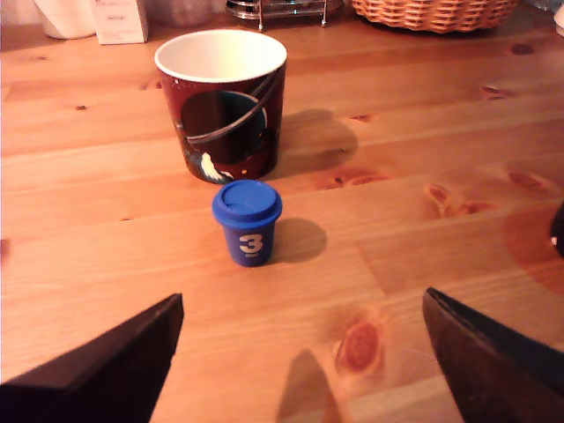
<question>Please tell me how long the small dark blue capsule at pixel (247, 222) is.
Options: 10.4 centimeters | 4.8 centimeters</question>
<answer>4.8 centimeters</answer>
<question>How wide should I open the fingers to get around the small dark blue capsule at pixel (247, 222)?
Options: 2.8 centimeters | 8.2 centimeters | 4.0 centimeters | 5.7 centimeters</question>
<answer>2.8 centimeters</answer>
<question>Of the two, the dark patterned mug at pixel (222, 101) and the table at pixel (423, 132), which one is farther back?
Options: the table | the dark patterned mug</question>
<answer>the table</answer>
